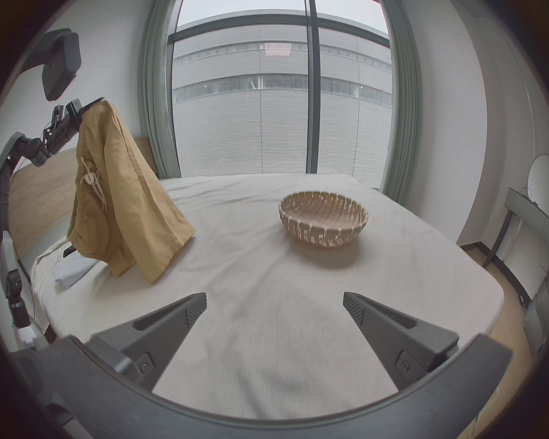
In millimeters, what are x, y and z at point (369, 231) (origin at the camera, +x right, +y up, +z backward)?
(330, -38, -456)

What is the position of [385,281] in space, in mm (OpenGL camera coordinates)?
(251, -138, -272)

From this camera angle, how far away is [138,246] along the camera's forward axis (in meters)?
0.27

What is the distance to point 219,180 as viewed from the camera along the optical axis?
1133mm

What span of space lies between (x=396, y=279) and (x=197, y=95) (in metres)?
1.90

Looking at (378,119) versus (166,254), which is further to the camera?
(378,119)

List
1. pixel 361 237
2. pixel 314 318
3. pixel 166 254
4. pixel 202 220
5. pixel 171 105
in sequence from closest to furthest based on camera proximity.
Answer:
pixel 314 318, pixel 166 254, pixel 361 237, pixel 202 220, pixel 171 105

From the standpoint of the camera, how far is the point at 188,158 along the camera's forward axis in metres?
1.37

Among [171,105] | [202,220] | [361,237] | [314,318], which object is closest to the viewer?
[314,318]

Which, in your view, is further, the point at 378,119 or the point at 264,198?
the point at 378,119

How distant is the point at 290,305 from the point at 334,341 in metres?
0.10

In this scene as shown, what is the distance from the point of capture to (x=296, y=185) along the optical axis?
36.61 inches

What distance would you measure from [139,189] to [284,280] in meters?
0.40

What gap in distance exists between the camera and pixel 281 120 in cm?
124.3

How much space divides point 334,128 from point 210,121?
3.878 feet

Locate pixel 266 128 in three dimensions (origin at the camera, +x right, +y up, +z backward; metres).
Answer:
(-0.071, 0.871, -1.273)

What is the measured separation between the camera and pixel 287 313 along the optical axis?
23.1 cm

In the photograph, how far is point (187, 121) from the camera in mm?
1197

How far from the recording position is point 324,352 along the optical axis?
167 mm

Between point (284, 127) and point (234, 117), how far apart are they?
496mm

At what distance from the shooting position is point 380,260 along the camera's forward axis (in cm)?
33.3

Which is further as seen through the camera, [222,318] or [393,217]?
[393,217]

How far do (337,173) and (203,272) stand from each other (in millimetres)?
1432
